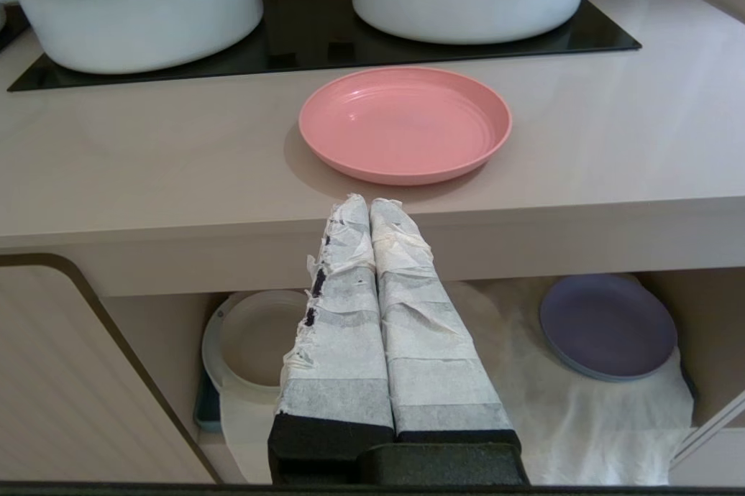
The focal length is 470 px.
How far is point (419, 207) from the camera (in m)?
0.394
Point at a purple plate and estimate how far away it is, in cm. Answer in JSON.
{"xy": [607, 326], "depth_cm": 75.9}
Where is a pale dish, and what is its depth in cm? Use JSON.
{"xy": [253, 338], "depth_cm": 80.6}
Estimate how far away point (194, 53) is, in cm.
59.4
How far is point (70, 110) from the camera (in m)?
0.556
